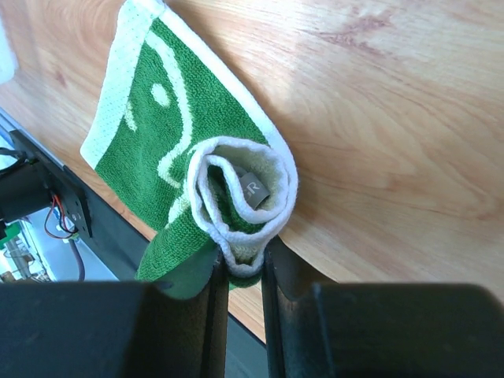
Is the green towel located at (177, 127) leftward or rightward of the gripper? Left.
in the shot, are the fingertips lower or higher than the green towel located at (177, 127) Lower.
